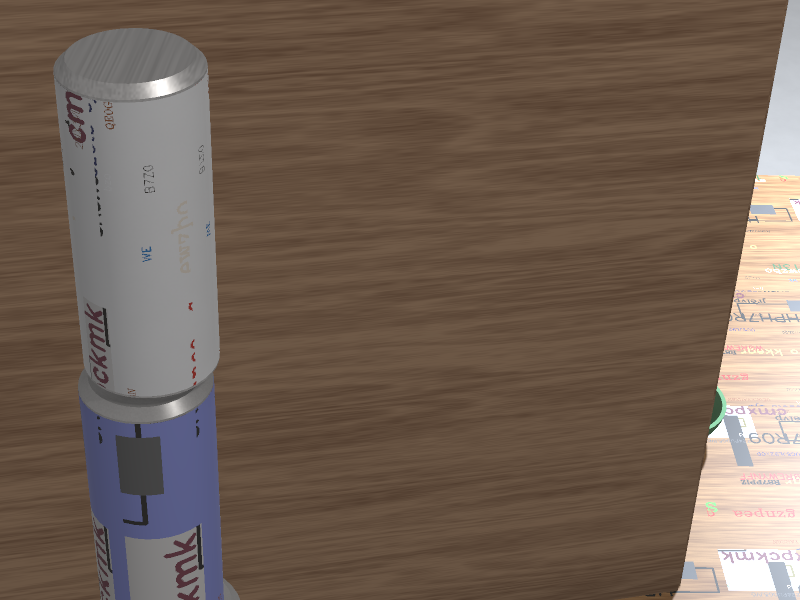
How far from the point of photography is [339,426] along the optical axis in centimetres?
83.6

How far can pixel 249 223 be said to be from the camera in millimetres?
752

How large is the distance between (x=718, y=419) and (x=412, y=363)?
1.106 feet

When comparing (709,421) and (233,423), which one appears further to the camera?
(709,421)

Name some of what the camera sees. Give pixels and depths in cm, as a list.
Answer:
- can (154, 493): 60.6 cm

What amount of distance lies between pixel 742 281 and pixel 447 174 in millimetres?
575

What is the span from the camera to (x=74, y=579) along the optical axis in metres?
0.855

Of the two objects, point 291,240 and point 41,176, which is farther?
point 291,240

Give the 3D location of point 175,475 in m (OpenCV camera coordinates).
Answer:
(-0.088, 0.069, 0.605)

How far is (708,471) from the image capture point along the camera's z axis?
107.0 centimetres

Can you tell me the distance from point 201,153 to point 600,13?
0.864 ft

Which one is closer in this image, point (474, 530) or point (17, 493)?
point (17, 493)

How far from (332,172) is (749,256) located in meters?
0.649

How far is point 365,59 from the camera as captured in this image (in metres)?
0.717

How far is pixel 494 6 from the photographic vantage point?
2.349 ft

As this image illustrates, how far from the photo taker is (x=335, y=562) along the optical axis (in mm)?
893

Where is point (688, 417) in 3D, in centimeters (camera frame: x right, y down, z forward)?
(16.7, 6.8, 89.1)

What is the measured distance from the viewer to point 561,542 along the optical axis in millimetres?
925
